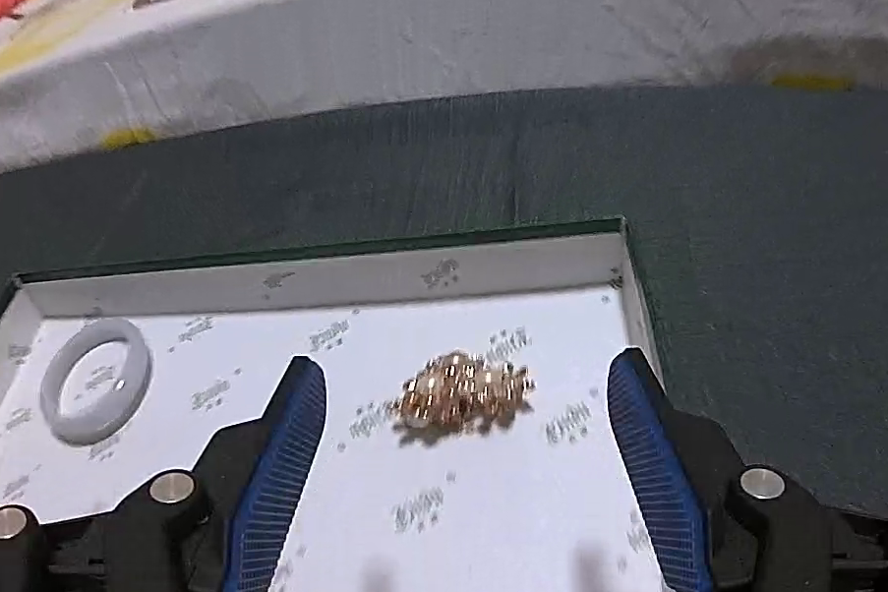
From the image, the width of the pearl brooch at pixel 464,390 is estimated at 0.030 m.
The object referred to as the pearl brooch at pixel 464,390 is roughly 0.052 m long.
